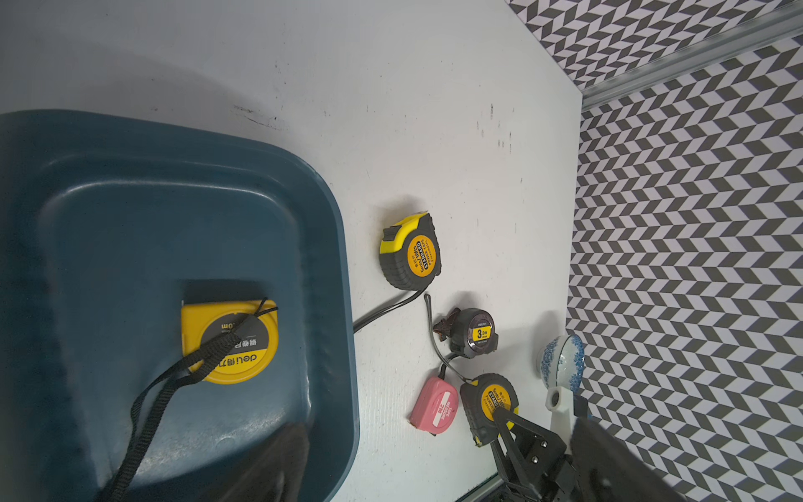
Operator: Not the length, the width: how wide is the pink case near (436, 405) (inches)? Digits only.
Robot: 2.1
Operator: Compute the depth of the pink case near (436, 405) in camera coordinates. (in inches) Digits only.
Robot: 13.7
